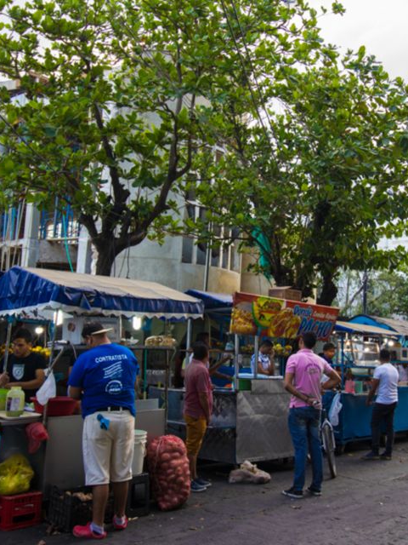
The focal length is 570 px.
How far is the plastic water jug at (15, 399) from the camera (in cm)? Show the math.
Edge pixels: (15, 386), (15, 416)
Physical span ≈ 31.9 cm
Apparent span = 416 − 386 = 30 px
Distance = focal length × physical span ÷ apparent span = 570 × 31.9 ÷ 30 = 606.1 cm
